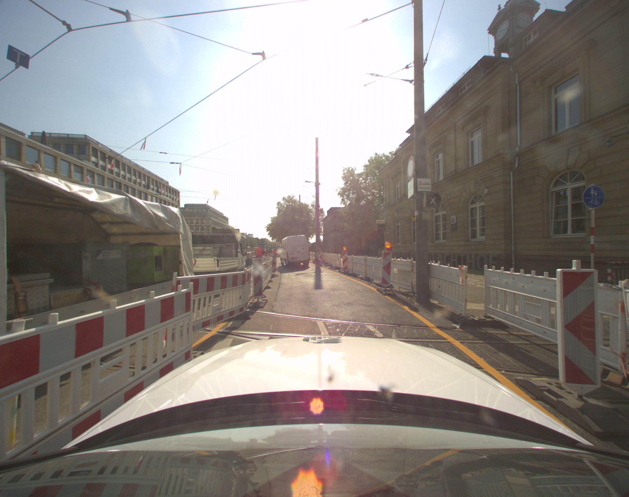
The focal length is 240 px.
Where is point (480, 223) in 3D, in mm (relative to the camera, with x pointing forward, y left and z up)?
(13696, -9400, 1351)

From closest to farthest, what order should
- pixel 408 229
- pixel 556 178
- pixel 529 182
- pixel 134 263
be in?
1. pixel 134 263
2. pixel 529 182
3. pixel 556 178
4. pixel 408 229

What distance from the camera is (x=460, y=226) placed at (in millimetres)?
14769

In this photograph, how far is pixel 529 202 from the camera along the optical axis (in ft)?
36.3

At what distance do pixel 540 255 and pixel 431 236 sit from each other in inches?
297

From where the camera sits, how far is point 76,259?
12.0ft

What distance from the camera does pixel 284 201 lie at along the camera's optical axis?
74690 millimetres

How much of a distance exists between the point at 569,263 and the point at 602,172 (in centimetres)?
345

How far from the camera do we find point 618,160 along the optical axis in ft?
26.6

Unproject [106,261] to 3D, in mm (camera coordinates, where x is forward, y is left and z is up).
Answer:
(3935, 3543, -244)

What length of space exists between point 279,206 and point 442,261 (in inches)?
2462

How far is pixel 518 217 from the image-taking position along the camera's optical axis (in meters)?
11.6

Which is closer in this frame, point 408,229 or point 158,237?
point 158,237

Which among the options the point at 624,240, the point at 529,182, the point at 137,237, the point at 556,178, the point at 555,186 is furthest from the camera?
the point at 556,178

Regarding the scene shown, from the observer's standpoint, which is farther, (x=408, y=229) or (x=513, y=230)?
(x=408, y=229)

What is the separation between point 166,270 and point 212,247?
12.1 ft

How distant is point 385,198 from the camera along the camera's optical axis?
27.1 meters

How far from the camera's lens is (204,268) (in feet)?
23.4

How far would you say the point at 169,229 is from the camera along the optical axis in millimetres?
4798

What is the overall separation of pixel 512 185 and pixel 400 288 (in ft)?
28.9

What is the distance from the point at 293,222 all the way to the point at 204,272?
6150cm

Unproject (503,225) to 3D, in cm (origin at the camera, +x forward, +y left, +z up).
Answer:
(1189, -933, 107)
